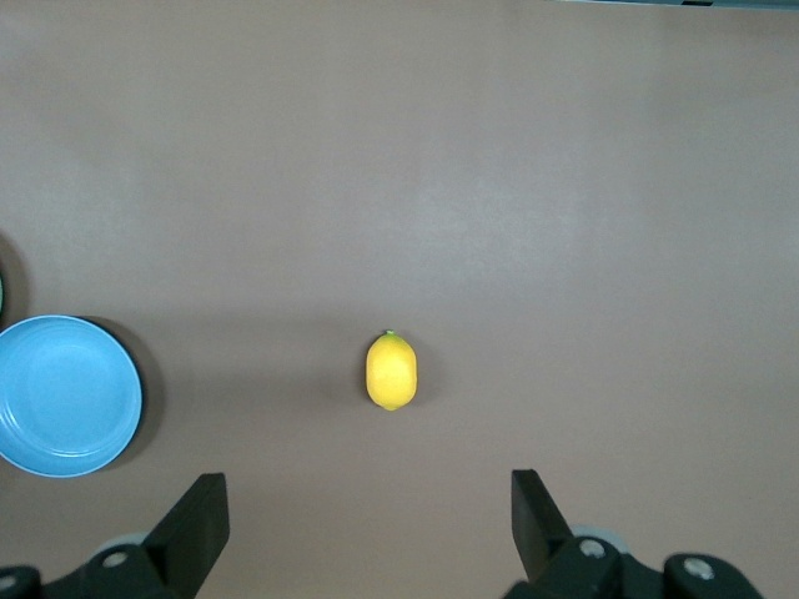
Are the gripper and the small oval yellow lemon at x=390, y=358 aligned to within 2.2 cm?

no

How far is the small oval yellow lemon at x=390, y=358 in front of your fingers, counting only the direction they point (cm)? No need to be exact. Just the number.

38

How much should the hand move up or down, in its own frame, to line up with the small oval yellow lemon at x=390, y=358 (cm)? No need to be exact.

5 down

